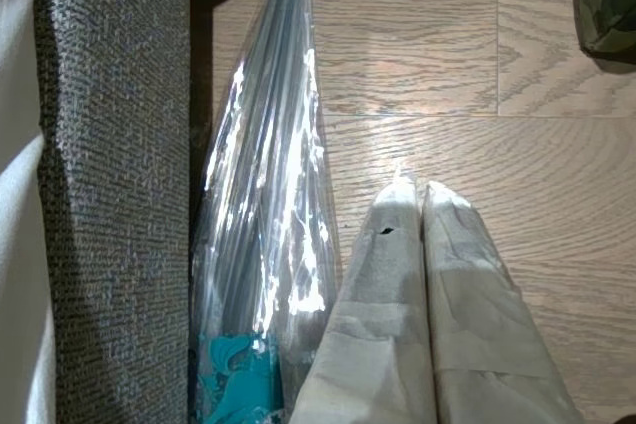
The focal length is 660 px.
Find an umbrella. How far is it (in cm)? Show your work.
Pixel: (264, 257)
Edge pixels: (201, 208), (332, 210)
Span in pixels = sqrt((332 - 201)^2 + (210 - 208)^2) = 131 px
True span: about 11.1 cm
Depth = focal length * true span / span in pixels = 660 * 11.1 / 131 = 55.9 cm
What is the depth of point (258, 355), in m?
0.502
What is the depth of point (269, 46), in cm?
56.8
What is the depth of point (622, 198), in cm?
58.8
